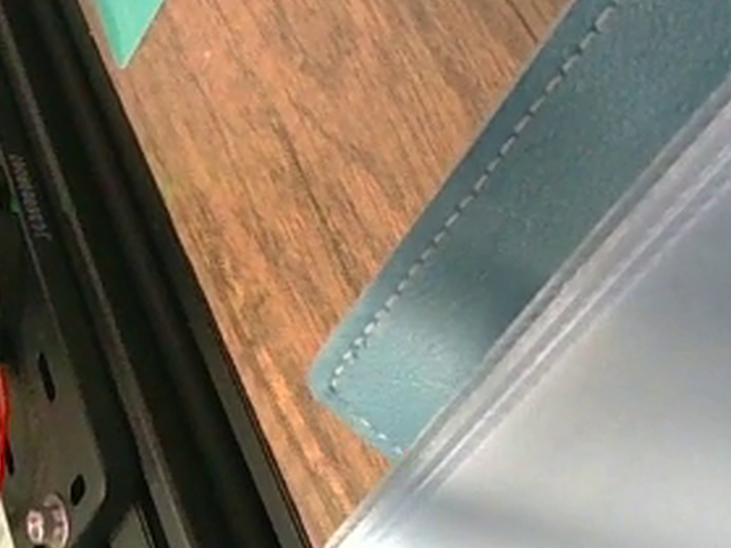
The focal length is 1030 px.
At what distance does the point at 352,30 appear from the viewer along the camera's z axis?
0.650 feet

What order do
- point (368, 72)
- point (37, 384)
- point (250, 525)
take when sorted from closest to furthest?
1. point (368, 72)
2. point (250, 525)
3. point (37, 384)

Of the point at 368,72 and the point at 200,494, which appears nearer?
the point at 368,72

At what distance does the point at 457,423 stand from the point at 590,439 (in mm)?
13

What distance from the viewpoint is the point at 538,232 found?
0.114 metres

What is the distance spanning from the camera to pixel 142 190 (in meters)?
0.296

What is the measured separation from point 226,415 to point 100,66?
12.6 cm

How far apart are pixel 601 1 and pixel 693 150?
28 mm

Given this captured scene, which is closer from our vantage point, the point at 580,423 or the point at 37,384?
the point at 580,423

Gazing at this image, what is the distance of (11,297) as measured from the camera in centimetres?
30.3

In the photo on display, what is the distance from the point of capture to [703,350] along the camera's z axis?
0.087 meters

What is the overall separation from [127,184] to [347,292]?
0.405 ft

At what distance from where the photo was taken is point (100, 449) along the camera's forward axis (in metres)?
0.265

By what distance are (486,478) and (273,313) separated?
126 millimetres

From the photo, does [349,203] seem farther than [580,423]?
Yes

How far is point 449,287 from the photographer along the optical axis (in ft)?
0.404

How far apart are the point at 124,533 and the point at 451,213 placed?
7.35 inches

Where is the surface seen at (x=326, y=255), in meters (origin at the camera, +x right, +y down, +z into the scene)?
(-0.008, -0.004, 0.206)

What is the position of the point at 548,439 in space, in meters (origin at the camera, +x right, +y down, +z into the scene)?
(0.017, 0.016, 0.096)

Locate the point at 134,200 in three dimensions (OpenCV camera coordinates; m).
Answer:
(-0.066, -0.021, 0.297)

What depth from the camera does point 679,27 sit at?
98mm

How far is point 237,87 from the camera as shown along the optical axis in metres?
0.230

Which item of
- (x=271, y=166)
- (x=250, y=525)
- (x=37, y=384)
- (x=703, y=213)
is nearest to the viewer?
(x=703, y=213)
